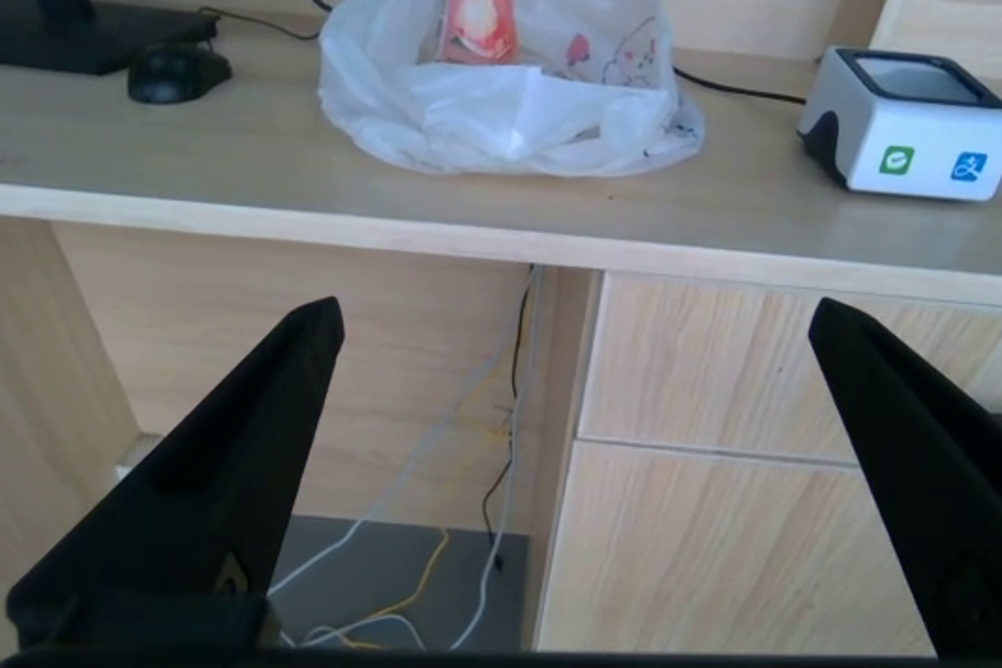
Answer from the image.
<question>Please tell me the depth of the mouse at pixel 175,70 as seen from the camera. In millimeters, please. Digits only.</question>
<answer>430</answer>
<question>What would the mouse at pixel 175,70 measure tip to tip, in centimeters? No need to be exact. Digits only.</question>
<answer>7</answer>
